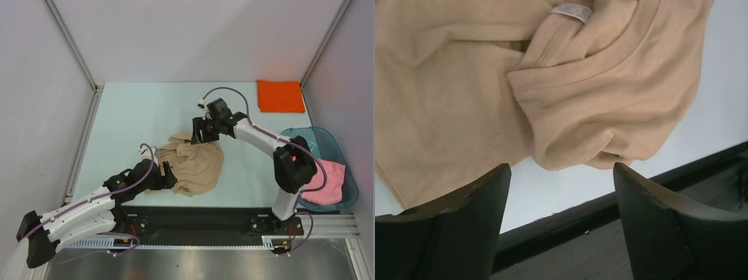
- What's the approach distance from the fingertips to the cloth at pixel (596, 116)?
- 6.7 cm.
- pointing line of jaws within 1.9 cm of the cloth at pixel (596, 116)
Return a boolean.
- False
